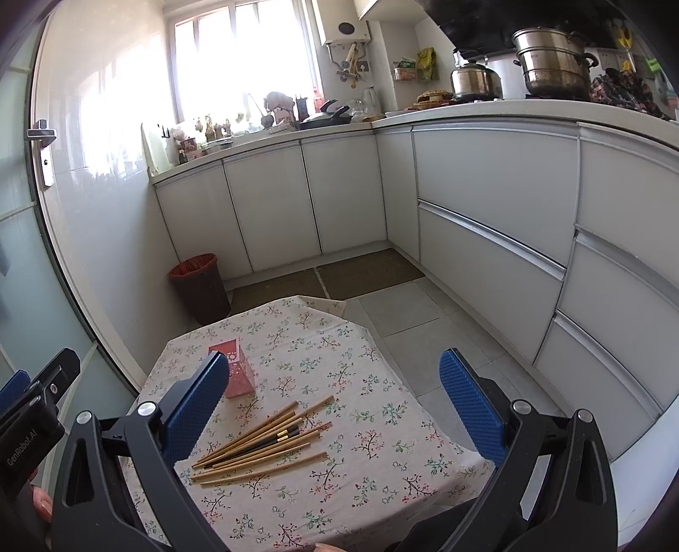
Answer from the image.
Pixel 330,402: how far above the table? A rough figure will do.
about 0 cm
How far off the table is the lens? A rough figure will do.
about 43 cm
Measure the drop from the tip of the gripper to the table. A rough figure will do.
about 33 cm
